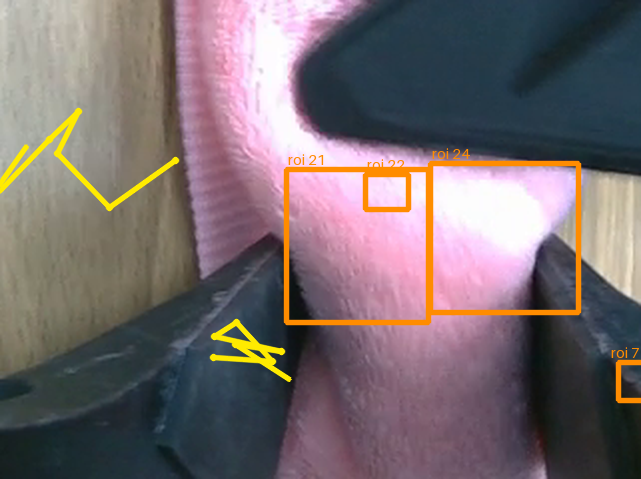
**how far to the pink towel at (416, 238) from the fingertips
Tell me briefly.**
The separation between the fingertips and the pink towel at (416, 238) measures 3.0 centimetres.

